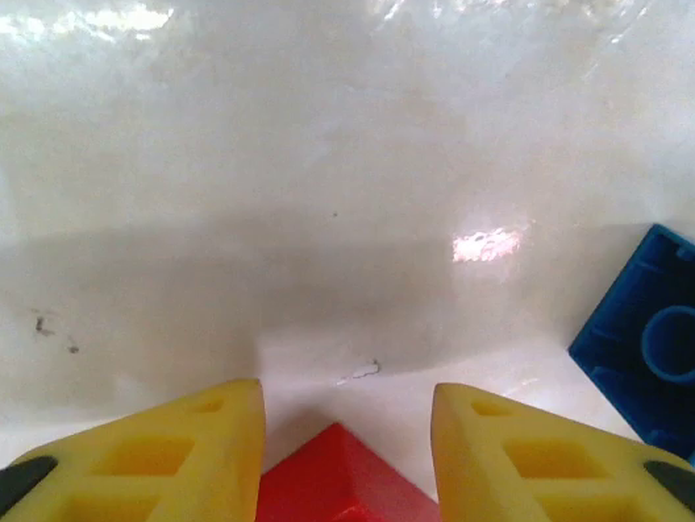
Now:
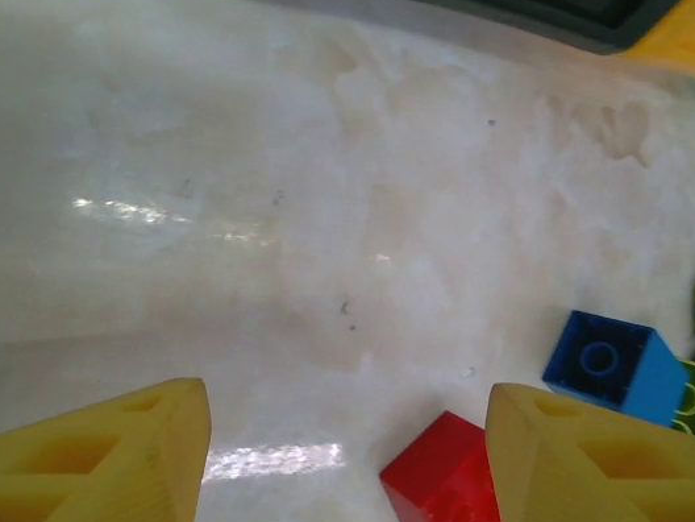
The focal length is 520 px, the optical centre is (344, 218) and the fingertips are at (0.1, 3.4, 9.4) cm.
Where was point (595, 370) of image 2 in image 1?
[665, 364]
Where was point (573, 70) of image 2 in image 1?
out of view
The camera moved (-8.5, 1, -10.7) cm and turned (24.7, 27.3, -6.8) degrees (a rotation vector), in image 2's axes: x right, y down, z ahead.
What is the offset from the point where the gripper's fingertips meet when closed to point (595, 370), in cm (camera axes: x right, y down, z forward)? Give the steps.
In image 1: (665, 364)
Lens distortion: small
Without the rotation = (665, 364) rotated by (-24.7, -27.3, 6.8) degrees = (385, 637)
Parallax in y = 637 − 370 = 267 px
Pixels from centre = 637 − 218 = 419 px
Depth = (focal length × move down − pixels from centre × move ahead) / parallax = (520 × 1 − 419 × (-10.7)) / 267 = (520 − (-4483.3)) / 267 = 5003.3 / 267 = 18.7 cm
Right of the camera = (x − centre x) × depth / focal length = (595 − 344) × 18.7 / 520 = 9.0 cm
Down from the camera = (y − centre y) × depth / focal length = (370 − 218) × 18.7 / 520 = 5.5 cm
From the fingertips = (right, down, depth) − fingertips = (9.0, 5.5, 18.7) − (0.1, 3.4, 9.4) = (8.9, 2.1, 9.3) cm
Between the fingers? no
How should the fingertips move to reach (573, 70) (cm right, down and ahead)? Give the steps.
In image 1: out of view, so can't triangulate
Estimated depth ≈ 19.5 cm
Right of the camera = (x − centre x) × depth / focal length = (573 − 344) × 19.5 / 520 = 8.6 cm
Down from the camera = (y − centre y) × depth / focal length = (70 − 218) × 19.5 / 520 = -5.5 cm
From the fingertips = (right, down, depth) − fingertips = (8.6, -5.5, 19.5) − (0.1, 3.4, 9.4) = (8.5, -8.9, 10.1) cm
Between the fingers? no
